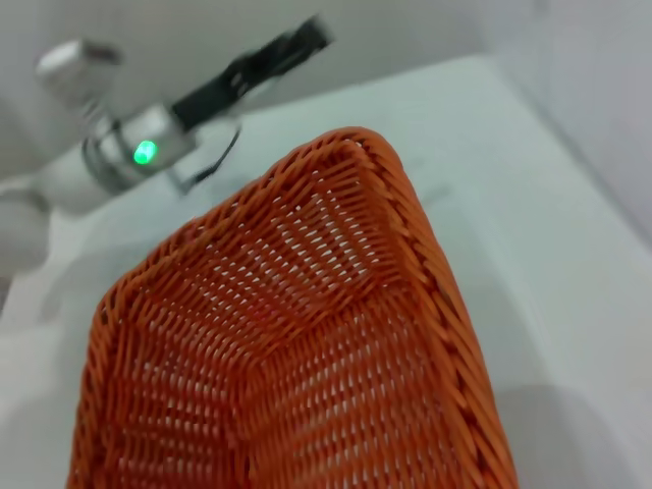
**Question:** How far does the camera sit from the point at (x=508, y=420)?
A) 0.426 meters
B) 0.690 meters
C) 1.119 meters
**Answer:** A) 0.426 meters

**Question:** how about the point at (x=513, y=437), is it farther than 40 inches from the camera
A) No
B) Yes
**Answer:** A) No

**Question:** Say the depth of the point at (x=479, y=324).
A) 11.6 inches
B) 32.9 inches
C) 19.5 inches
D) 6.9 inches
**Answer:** C) 19.5 inches

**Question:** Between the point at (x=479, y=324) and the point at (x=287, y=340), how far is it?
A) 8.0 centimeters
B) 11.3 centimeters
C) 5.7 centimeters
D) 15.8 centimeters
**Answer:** D) 15.8 centimeters

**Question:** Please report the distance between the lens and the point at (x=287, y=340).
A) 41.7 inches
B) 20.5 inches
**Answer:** B) 20.5 inches

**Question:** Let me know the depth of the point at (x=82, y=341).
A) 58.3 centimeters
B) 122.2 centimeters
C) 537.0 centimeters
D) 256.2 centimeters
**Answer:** A) 58.3 centimeters

